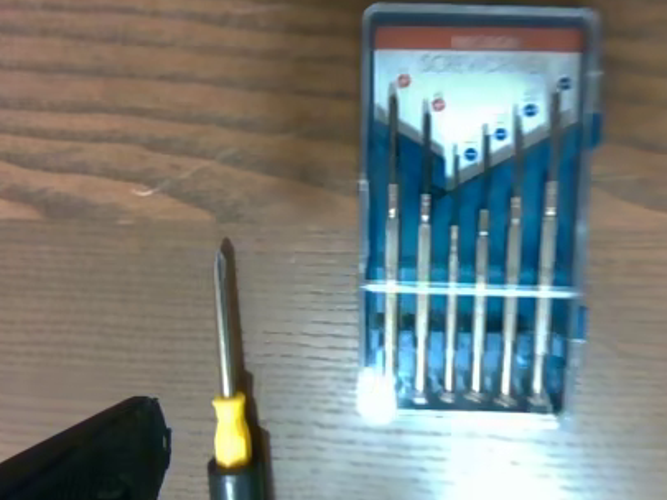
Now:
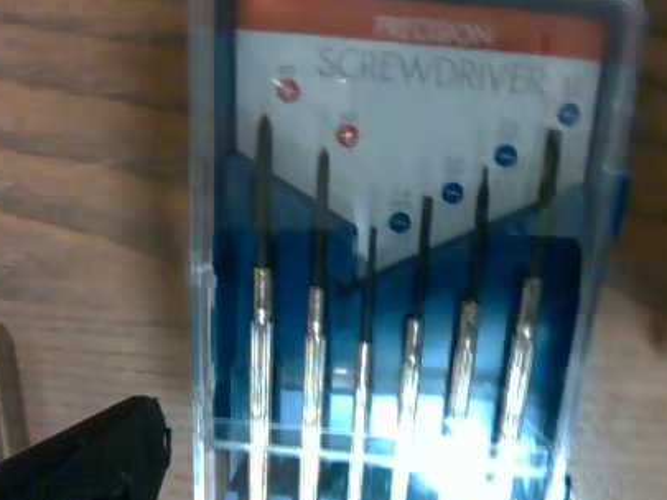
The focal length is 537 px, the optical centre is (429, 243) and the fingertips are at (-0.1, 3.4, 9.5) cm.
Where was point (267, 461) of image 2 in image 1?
[397, 305]
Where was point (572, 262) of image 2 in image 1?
[573, 169]
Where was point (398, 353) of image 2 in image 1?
[474, 232]
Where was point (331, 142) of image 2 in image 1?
[430, 109]
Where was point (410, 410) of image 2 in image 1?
[483, 267]
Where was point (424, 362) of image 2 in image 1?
[490, 236]
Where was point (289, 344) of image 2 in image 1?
[408, 230]
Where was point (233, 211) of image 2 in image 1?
[377, 152]
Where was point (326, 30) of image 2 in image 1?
[424, 46]
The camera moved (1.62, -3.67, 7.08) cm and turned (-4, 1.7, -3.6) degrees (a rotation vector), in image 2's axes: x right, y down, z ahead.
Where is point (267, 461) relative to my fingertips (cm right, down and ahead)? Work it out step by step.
In image 1: (397, 305)
Lens distortion: small
With the camera's turn undone = (397, 305) rotated by (4, -1.7, 3.6) degrees = (379, 265)
Shift in y = 265 - 461 = -196 px
Pixels from centre = 265 - 243 = 22 px
Depth = (focal length * move down - pixels from centre * move ahead) / shift = (537 * (-3.67) - 22 * 7.08) / (-196) = (-1970.79 - 155.76) / (-196) = -2126.55 / (-196) = 10.8 cm
Right of the camera = (x - centre x) * depth / focal length = (267 - 429) * 10.8 / 537 = -3.3 cm
Down from the camera = (y - centre y) * depth / focal length = (461 - 243) * 10.8 / 537 = 4.4 cm
From the fingertips = (right, down, depth) - fingertips = (-3.3, 4.4, 10.8) - (-0.1, 3.4, 9.5) = (-3.2, 1.0, 1.3) cm
Between the fingers? maybe
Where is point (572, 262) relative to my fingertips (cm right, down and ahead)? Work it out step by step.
In image 1: (573, 169)
Lens distortion: small
With the camera's turn undone = (573, 169) rotated by (4, -1.7, 3.6) degrees = (563, 140)
Shift in y = 140 - 262 = -122 px
Pixels from centre = 140 - 243 = -103 px
Depth = (focal length * move down - pixels from centre * move ahead) / shift = (537 * (-3.67) - (-103) * 7.08) / (-122) = (-1970.79 - (-729.24)) / (-122) = -1241.55 / (-122) = 10.2 cm
Right of the camera = (x - centre x) * depth / focal length = (572 - 429) * 10.2 / 537 = 2.7 cm
Down from the camera = (y - centre y) * depth / focal length = (262 - 243) * 10.2 / 537 = 0.4 cm
From the fingertips = (right, down, depth) - fingertips = (2.7, 0.4, 10.2) - (-0.1, 3.4, 9.5) = (2.8, -3.0, 0.7) cm
Between the fingers? no
